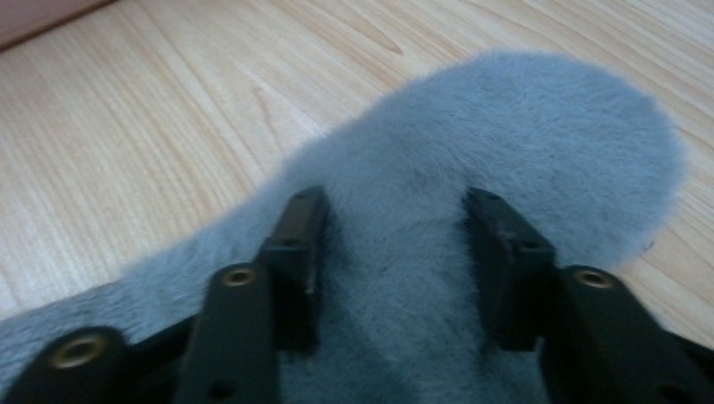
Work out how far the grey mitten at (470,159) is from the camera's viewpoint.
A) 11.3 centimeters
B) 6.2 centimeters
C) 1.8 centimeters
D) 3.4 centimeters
A
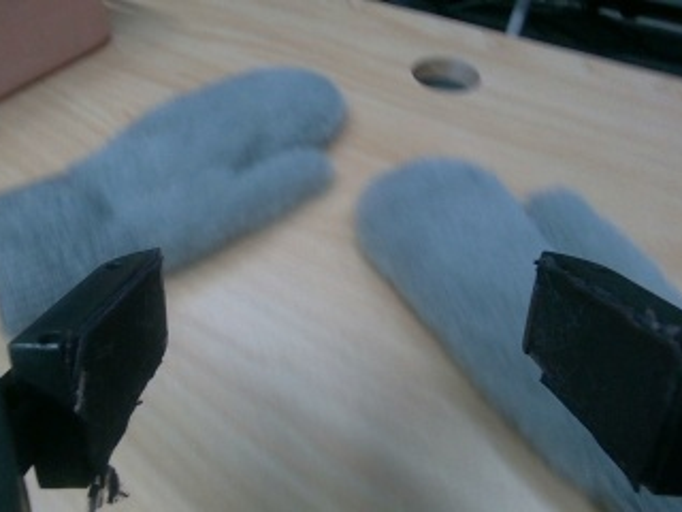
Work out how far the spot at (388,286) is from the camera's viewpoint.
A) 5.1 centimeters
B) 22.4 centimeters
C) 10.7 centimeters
B
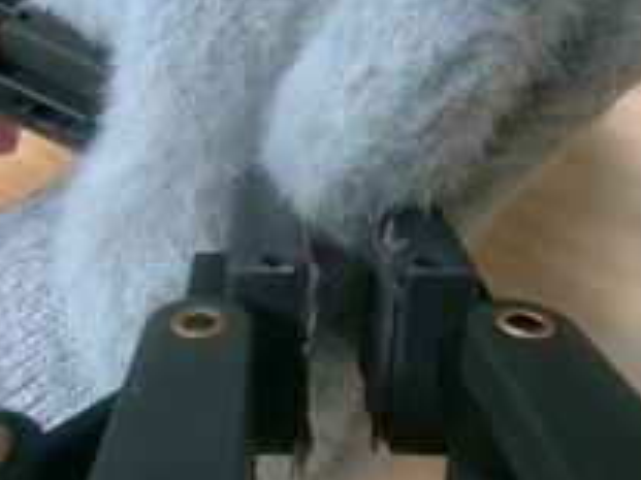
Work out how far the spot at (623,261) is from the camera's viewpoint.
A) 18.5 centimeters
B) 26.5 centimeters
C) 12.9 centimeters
A
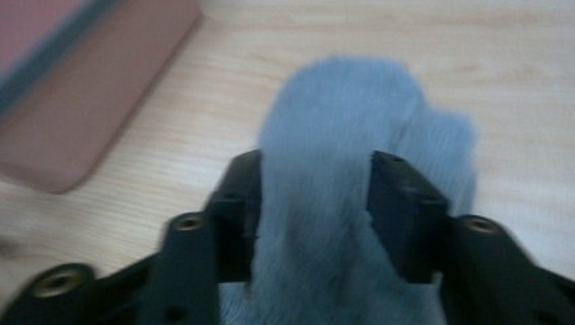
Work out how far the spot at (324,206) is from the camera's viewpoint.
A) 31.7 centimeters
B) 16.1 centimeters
B
